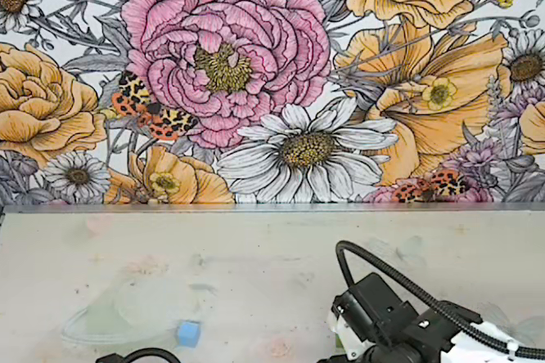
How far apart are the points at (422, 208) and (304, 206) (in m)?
0.25
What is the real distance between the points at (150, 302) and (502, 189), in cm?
73.7
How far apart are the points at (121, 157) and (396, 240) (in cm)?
54.9
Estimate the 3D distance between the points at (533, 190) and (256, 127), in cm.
58.2
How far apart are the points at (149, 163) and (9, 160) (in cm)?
26.7
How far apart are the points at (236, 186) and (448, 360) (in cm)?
73.3
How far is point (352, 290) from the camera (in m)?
0.70
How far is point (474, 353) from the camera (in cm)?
57.7
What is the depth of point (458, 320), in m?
0.62
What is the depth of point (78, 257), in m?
1.17
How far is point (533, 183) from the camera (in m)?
1.25
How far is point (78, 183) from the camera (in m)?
1.24
